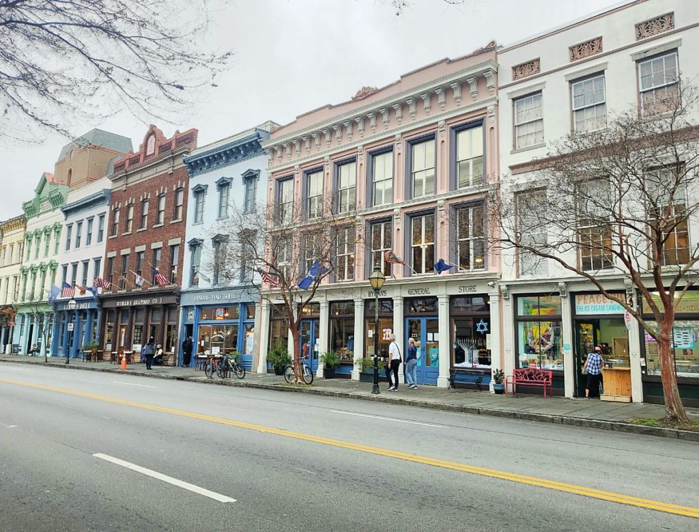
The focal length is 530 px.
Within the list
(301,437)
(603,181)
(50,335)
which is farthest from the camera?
(50,335)

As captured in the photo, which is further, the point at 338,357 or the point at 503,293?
the point at 338,357

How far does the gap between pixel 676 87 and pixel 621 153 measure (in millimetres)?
4327

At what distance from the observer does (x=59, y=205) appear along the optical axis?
44469 mm

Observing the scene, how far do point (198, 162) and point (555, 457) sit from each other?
1128 inches

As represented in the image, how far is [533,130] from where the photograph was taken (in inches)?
749

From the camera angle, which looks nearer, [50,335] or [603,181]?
[603,181]

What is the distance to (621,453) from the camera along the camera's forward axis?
834cm

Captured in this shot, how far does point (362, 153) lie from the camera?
24031mm

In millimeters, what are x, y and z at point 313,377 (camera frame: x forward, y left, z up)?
(22703, 1546, -4800)

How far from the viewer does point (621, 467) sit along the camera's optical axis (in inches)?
281

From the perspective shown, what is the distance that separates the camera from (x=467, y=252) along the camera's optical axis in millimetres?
20094

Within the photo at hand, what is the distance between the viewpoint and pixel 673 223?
11.7 meters

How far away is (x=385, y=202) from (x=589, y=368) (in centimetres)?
1091

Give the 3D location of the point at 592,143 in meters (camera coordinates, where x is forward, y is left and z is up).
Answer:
(13.20, -6.08, 3.06)

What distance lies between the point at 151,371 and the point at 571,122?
71.3ft

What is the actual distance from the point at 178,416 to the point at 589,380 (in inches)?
482

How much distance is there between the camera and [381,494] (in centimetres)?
539

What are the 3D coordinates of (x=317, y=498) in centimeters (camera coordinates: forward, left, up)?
(520, 32, -230)

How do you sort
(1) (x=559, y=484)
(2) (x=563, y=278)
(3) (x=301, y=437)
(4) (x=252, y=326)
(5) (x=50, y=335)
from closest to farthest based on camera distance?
(1) (x=559, y=484) < (3) (x=301, y=437) < (2) (x=563, y=278) < (4) (x=252, y=326) < (5) (x=50, y=335)

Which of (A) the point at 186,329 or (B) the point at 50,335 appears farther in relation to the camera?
(B) the point at 50,335

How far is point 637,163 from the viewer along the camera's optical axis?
12219 mm

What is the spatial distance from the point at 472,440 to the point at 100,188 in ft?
129
